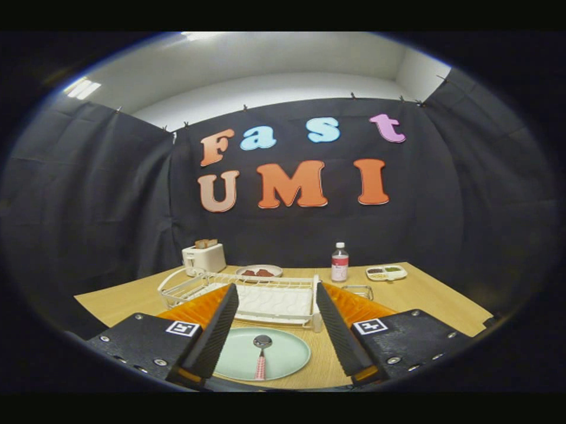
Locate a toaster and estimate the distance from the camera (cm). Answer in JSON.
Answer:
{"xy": [204, 257], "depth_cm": 71.8}

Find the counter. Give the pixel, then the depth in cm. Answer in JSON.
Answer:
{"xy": [418, 294], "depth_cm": 45.8}

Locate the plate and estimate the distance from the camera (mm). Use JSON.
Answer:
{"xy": [289, 353], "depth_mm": 272}

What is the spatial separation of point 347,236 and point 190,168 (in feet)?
3.295

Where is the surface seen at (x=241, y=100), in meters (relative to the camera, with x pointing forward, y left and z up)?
(1.165, 0.286, 0.936)

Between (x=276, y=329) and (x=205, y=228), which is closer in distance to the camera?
(x=276, y=329)

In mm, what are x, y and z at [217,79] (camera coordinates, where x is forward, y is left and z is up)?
(1185, 527, 1300)

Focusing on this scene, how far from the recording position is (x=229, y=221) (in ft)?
3.296

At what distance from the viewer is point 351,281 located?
672 millimetres

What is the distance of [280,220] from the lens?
0.951 meters

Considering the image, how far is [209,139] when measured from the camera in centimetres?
105.2

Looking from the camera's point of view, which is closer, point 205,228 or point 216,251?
point 216,251

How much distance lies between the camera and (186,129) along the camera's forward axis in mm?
1099

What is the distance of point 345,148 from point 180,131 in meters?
1.097

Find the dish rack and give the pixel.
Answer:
(242, 291)

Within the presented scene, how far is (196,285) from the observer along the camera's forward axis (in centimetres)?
60.7

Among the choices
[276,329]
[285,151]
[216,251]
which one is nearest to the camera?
[276,329]

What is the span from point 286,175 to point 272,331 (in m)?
0.795

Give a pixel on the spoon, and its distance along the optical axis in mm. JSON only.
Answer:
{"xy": [261, 353], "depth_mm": 263}

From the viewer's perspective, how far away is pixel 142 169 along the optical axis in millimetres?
933

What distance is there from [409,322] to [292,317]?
0.357 m

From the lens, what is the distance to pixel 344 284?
0.643 meters
